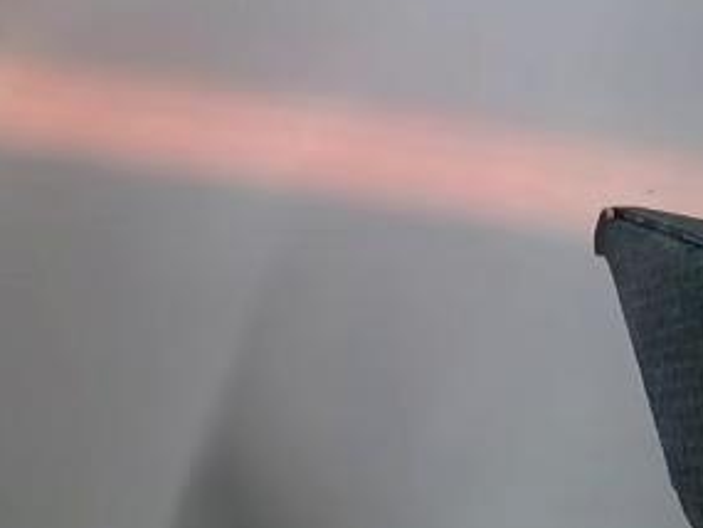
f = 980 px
[request] Distance of point (43, 112) from the lens? Roughly is fine.
[reply] The range from the camera to point (43, 112) is 181 mm.
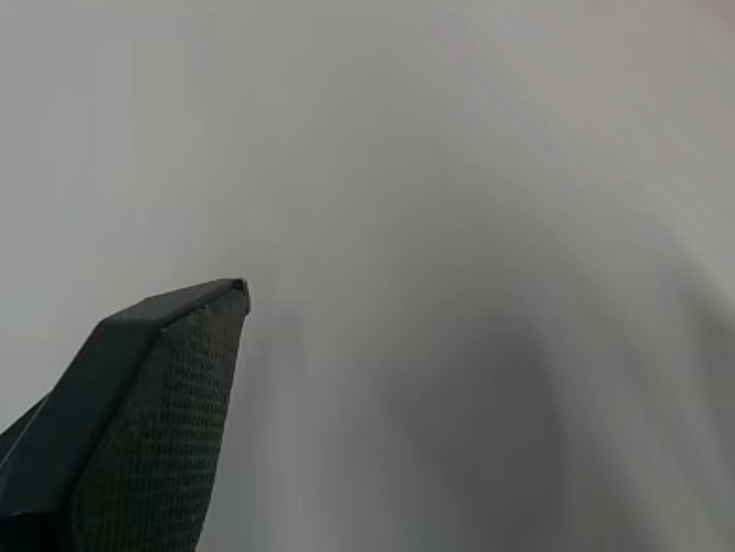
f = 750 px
[request] Distance of point (619, 21) from the lens? Roughly is fine.
[reply] The range from the camera to point (619, 21) is 162 mm.
